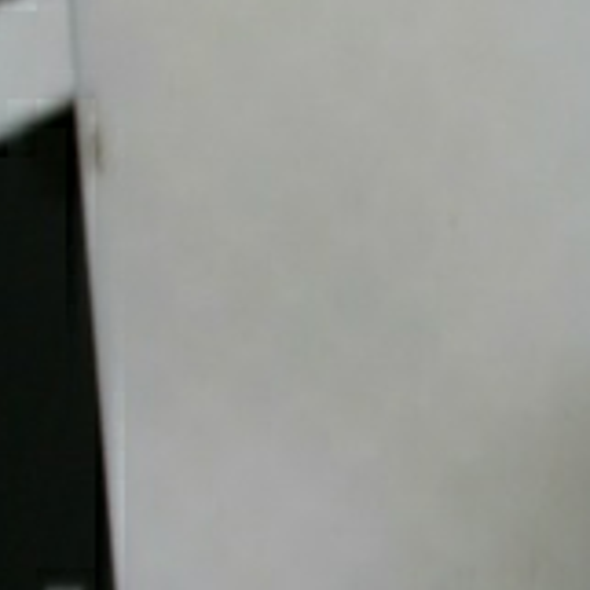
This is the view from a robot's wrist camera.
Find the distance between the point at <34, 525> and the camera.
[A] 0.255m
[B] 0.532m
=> [A]
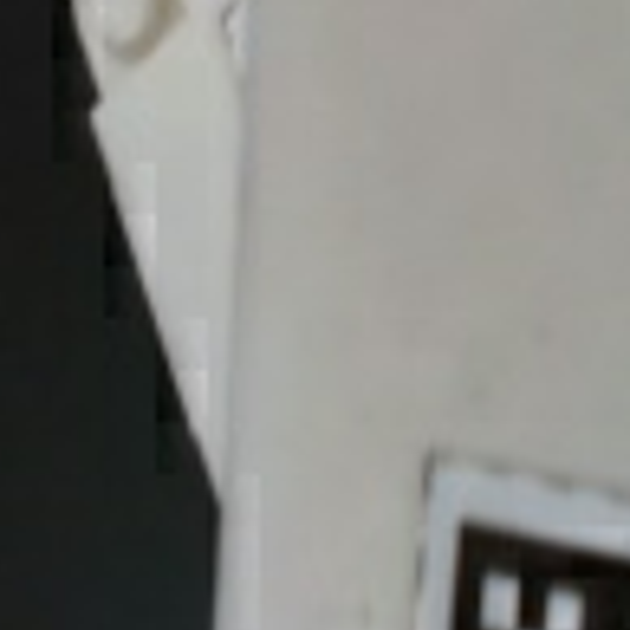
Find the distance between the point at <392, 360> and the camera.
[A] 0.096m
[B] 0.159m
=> [A]
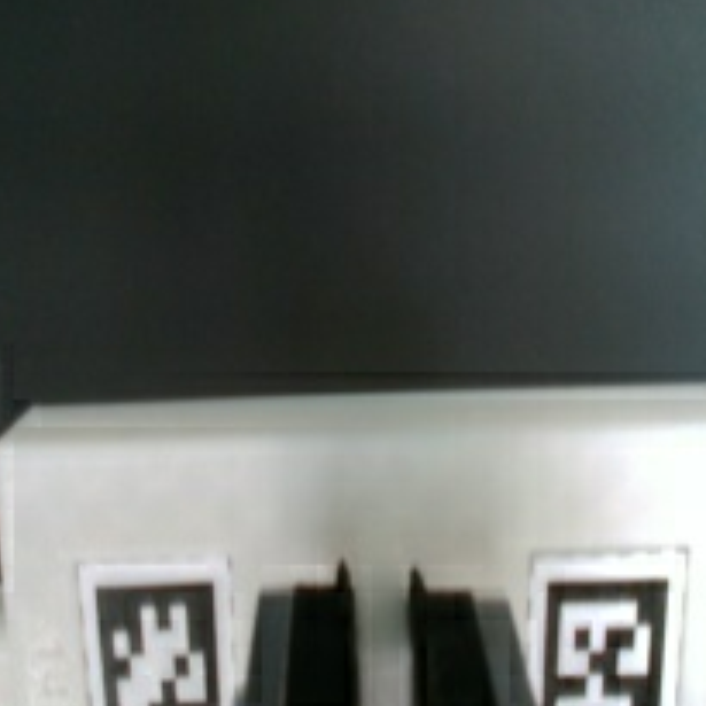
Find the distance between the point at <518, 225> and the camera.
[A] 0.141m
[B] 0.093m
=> [A]
